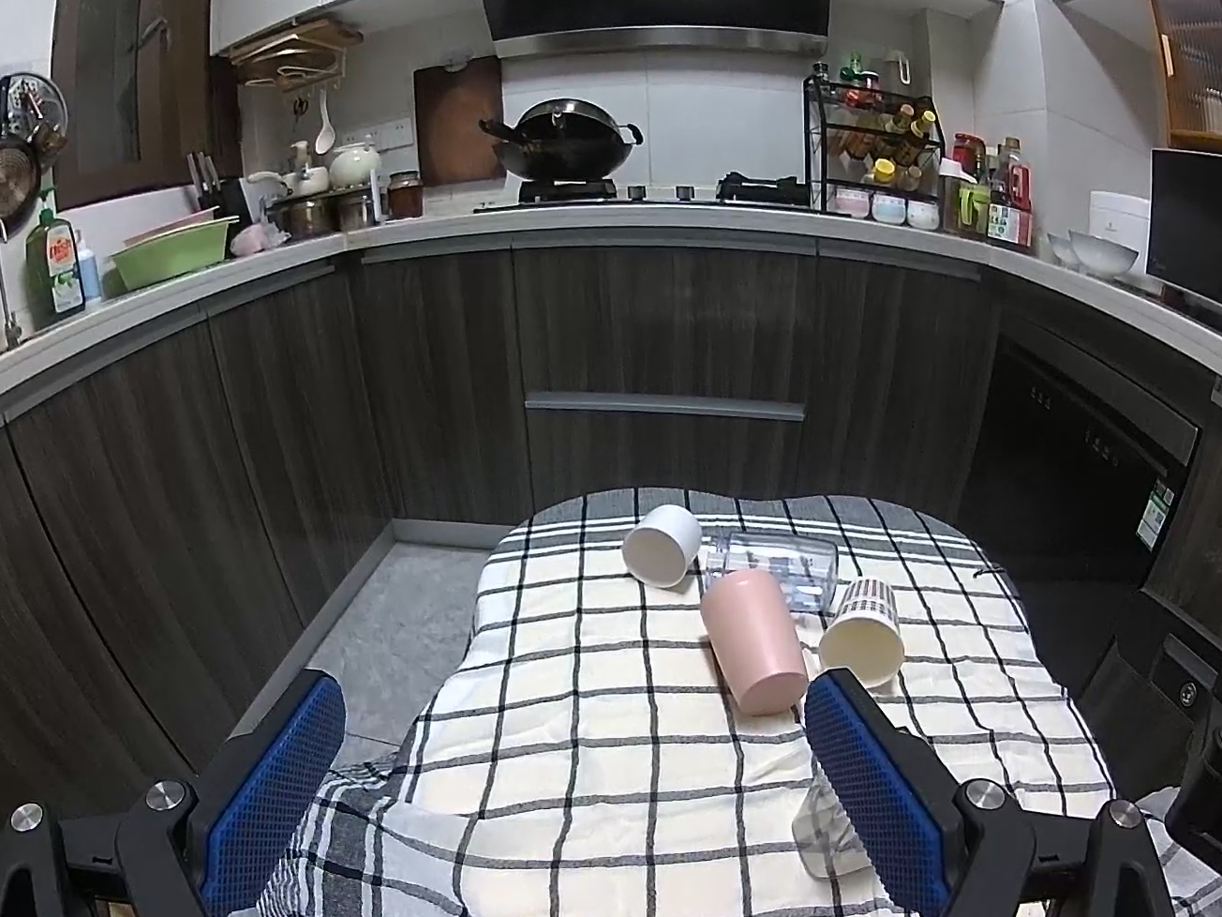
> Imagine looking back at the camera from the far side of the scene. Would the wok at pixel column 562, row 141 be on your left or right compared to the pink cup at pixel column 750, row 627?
right
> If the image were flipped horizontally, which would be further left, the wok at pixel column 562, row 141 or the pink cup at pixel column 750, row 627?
the pink cup
